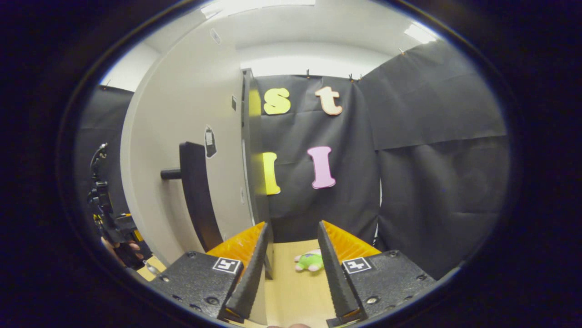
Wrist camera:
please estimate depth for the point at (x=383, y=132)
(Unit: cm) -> It's about 83.4 cm away.
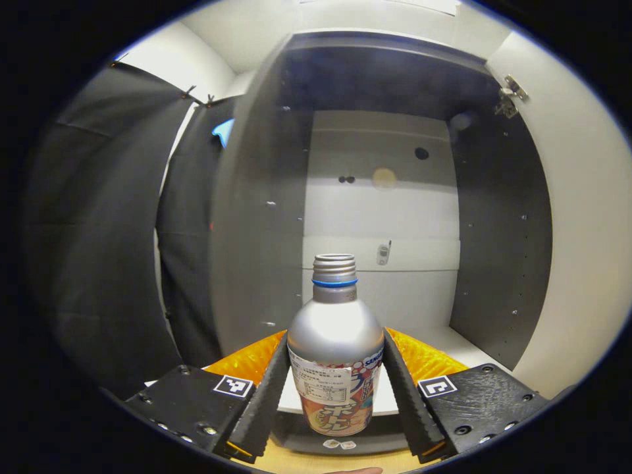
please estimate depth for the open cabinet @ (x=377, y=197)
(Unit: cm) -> It's about 40.8 cm away.
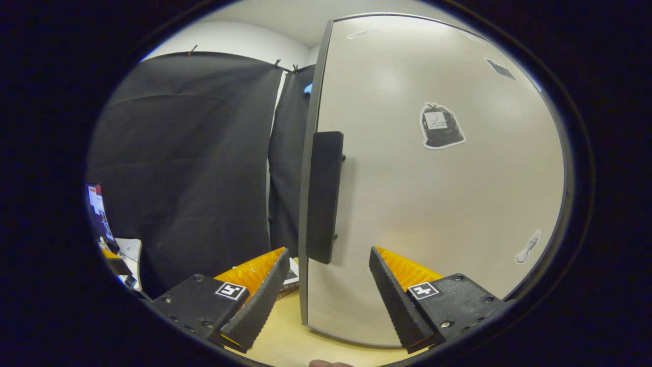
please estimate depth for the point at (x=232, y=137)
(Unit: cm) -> It's about 70.6 cm away.
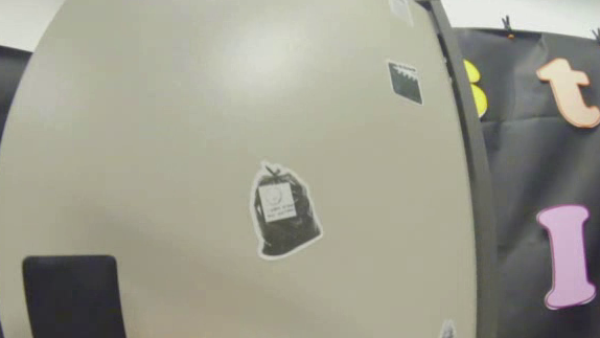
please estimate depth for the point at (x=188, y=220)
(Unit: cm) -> It's about 14.3 cm away.
